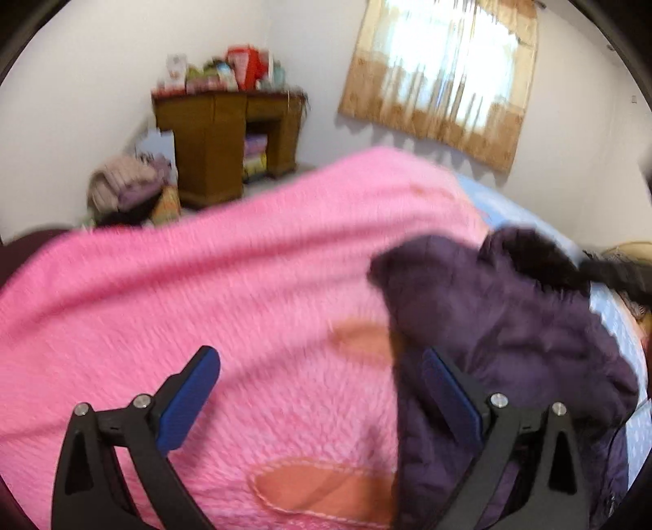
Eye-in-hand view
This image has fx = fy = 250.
Input: Estimate how far from the lens the spot at (170, 119) is. Report lengths in inches. Just the number.
Output: 40.0
Input: Not the pixel distance, the real one: how far is the spot at (268, 485) from the spot at (170, 119), in inches? Just the number.
Output: 63.4
Input: Which object has the greater depth, the spot at (268, 485) or the spot at (142, 371)?
Output: spot at (142, 371)
Input: Looking at this photo, would you say the spot at (432, 112) is nearer to the camera than the spot at (163, 251)? True or false?
Output: False
Input: Check which of the spot at (283, 127) and the spot at (354, 318) is farther from the camera.
Output: spot at (283, 127)
Input: How far do you reckon the spot at (163, 251) is from the spot at (283, 127), in inches? Just the number.
Output: 70.7
Input: The spot at (432, 112) and the spot at (354, 318): distance, in inches? Just the number.
Output: 74.4
